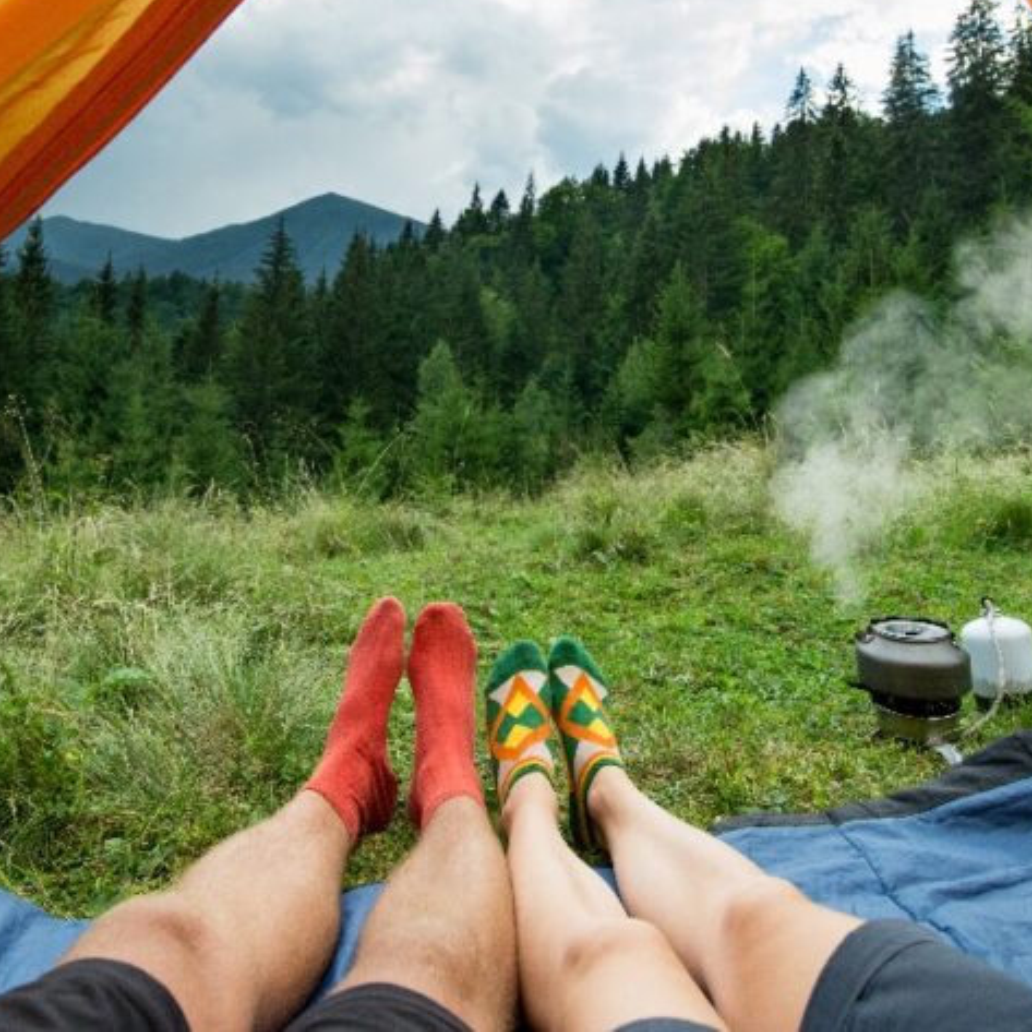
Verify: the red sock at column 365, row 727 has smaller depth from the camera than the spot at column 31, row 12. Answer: Nope
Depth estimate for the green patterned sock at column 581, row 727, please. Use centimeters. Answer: Close to 113.8 cm.
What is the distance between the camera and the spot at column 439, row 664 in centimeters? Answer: It's about 119.0 cm away.
